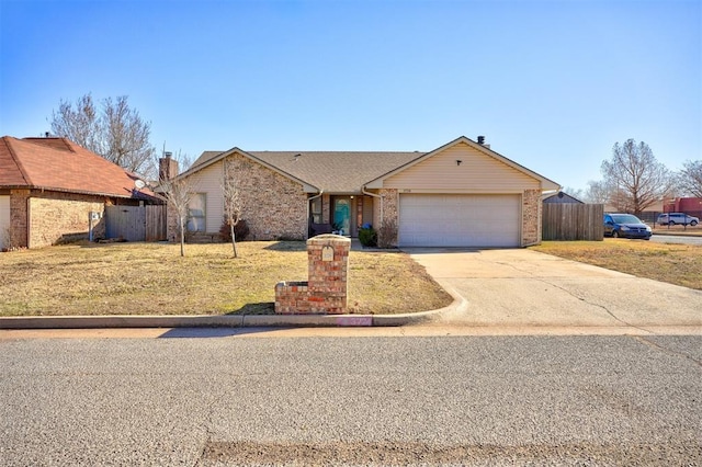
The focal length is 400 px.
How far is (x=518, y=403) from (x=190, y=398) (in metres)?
2.91

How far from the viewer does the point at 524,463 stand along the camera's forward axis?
2637 millimetres

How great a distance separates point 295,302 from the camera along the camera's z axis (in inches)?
245

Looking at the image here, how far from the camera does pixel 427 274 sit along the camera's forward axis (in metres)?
10.1

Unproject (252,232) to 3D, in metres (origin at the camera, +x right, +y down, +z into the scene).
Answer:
(-4.77, -0.03, 19.31)

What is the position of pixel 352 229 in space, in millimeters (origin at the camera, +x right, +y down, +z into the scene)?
(93, -216, 22406)

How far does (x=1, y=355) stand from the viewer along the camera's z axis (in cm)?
471

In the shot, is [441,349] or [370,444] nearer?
[370,444]

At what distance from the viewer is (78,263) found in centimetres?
1158

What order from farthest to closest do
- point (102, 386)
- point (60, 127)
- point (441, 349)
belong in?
1. point (60, 127)
2. point (441, 349)
3. point (102, 386)

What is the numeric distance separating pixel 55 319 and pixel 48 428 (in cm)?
352

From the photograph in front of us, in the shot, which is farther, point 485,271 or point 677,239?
point 677,239

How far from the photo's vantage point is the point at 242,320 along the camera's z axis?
19.5 feet

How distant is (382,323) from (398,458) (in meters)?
3.34

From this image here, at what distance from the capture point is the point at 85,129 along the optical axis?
34594 mm

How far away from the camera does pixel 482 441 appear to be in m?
2.90

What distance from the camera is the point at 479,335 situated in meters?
5.50

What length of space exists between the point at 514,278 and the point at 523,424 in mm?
6953

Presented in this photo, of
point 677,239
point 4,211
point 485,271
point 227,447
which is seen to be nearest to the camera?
point 227,447

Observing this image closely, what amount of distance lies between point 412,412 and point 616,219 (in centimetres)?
2662

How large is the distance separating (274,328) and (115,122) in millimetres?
36860

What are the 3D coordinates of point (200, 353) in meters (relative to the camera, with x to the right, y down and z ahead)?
(-1.80, 1.43, 4.75)

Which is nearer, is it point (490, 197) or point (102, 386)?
point (102, 386)
